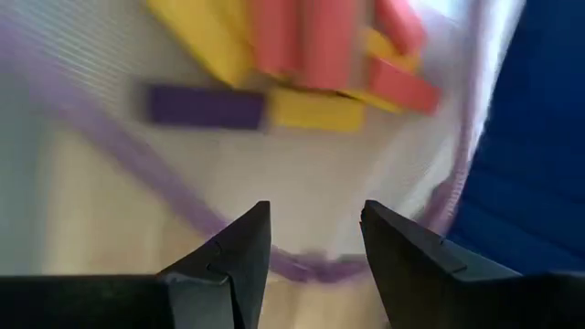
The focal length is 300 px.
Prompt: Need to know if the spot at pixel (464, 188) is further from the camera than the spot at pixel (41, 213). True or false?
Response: True

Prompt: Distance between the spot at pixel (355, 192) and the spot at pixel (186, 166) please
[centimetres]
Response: It comes to 15.3cm.

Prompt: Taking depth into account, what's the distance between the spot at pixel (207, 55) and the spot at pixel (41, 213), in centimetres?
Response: Approximately 12.9cm.

